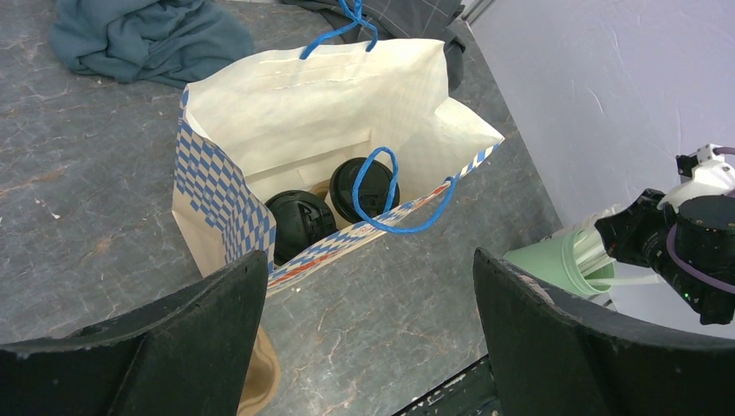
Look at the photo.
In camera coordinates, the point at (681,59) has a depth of 65.0 centimetres.
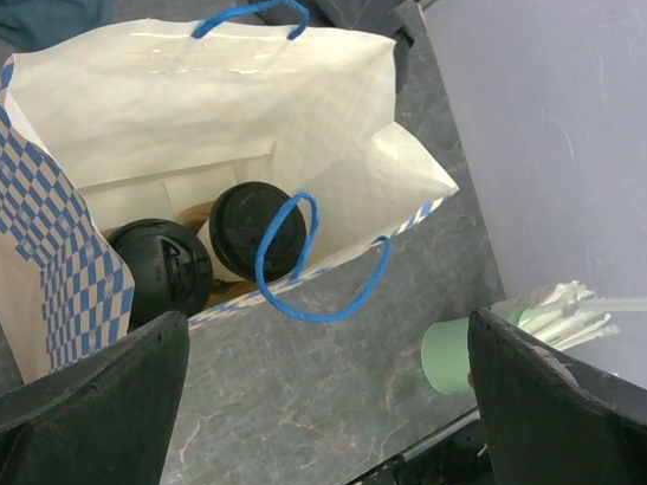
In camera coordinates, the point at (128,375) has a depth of 10.4 centimetres.
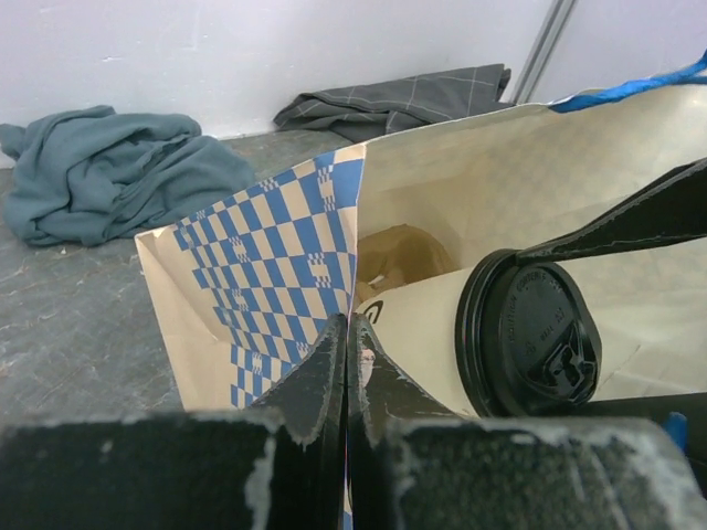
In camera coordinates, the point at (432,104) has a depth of 68.7 centimetres.
